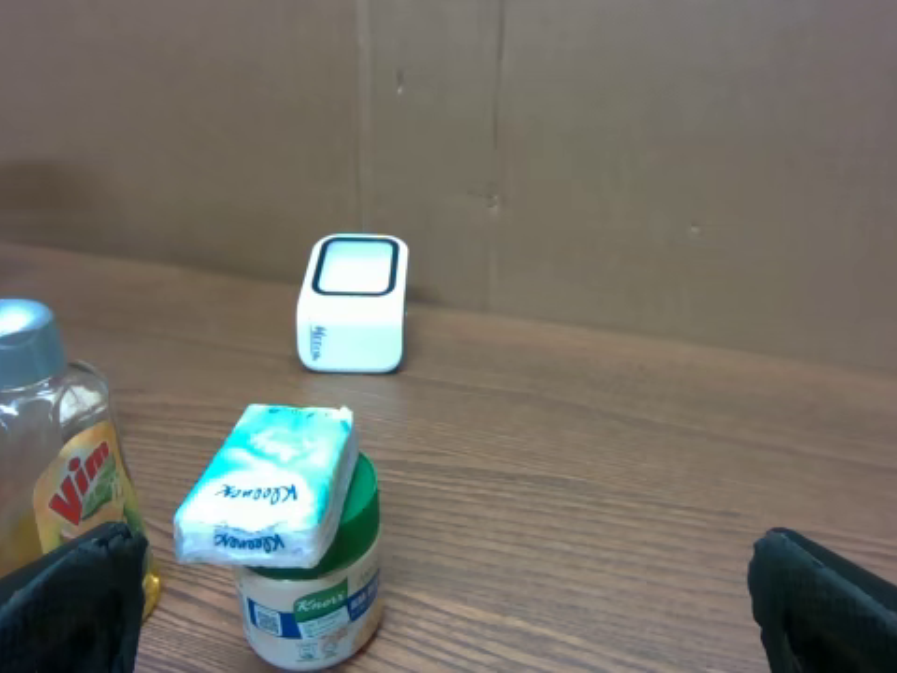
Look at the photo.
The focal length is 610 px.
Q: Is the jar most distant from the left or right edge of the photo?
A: Right
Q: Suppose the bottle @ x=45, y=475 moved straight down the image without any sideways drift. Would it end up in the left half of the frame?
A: Yes
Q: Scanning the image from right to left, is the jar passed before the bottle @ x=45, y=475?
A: Yes
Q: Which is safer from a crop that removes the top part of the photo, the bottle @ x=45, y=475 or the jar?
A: The jar
